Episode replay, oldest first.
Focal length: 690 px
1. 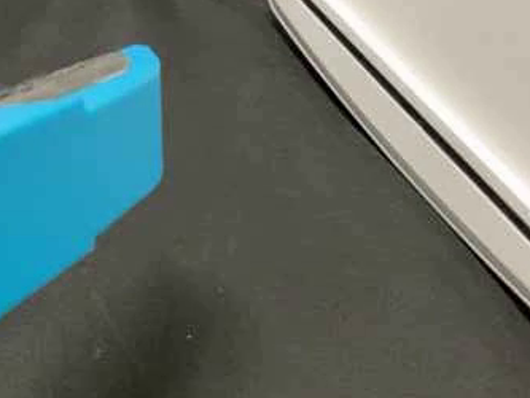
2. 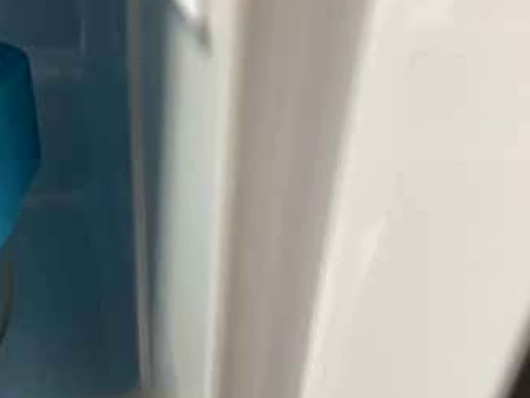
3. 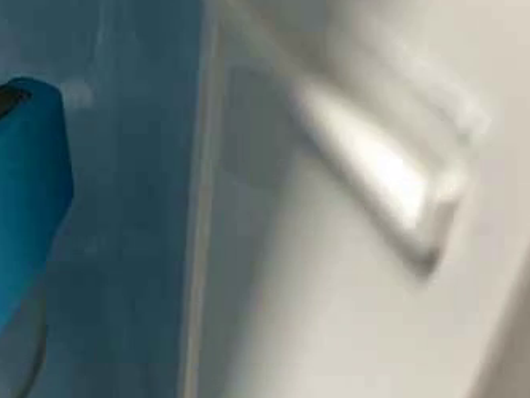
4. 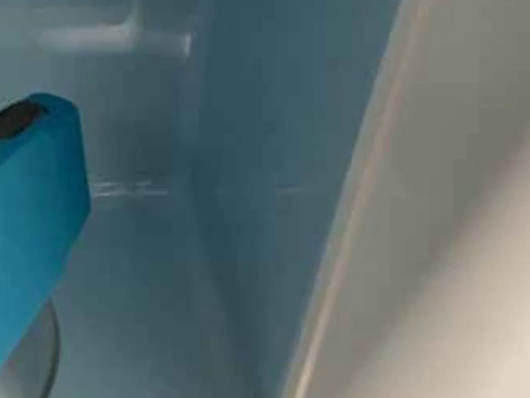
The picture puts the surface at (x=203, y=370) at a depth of 21.1 cm.
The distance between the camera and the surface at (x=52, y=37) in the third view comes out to 23.3 cm.
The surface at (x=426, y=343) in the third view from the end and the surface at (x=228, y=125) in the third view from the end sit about 4.0 cm from each other.
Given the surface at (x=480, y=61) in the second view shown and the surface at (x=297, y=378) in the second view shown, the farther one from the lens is the surface at (x=297, y=378) in the second view shown.
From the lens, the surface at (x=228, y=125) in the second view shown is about 10.1 cm away.
